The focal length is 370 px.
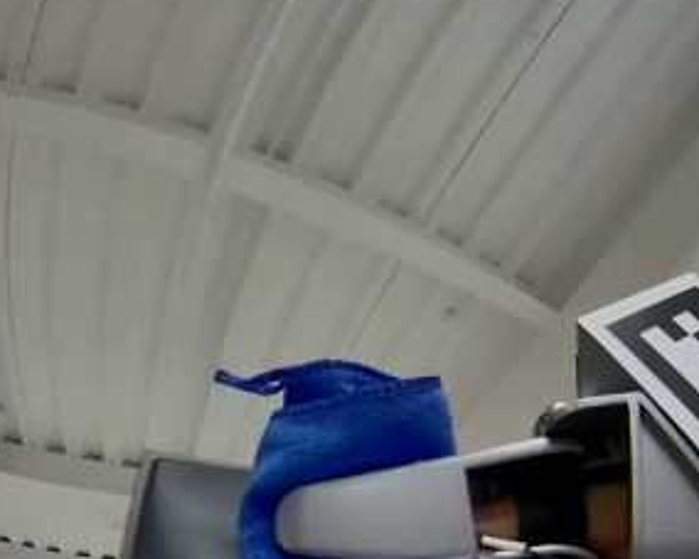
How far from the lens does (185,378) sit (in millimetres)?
1524

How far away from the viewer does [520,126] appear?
1278 mm

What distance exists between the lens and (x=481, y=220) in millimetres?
1420

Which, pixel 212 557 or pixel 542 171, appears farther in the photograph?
pixel 542 171

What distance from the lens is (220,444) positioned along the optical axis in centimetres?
173.2

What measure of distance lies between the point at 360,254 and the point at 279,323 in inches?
16.54

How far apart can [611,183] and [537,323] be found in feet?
2.221

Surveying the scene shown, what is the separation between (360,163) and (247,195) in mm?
377

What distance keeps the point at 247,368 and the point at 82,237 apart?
2.676ft

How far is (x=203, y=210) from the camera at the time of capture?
1228 millimetres

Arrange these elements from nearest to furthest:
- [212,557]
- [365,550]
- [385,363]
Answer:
[365,550]
[212,557]
[385,363]

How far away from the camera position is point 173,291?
4.436 ft

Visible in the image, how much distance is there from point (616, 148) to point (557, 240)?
44.1 cm

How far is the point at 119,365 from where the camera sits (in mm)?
1447

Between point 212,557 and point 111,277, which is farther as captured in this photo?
point 111,277

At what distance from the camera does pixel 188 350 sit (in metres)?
1.471

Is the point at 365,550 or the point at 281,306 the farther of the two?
the point at 281,306

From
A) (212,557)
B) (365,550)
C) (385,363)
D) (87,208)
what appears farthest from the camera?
(385,363)

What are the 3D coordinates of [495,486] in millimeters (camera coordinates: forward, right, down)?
(95, 45, 61)

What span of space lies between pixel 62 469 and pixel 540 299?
2625 mm

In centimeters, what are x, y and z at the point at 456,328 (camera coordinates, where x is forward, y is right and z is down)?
(159.3, 46.9, 20.1)

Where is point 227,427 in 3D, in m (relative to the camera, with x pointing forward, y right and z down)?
(1.688, -0.618, 0.698)

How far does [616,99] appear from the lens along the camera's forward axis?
1.246 meters
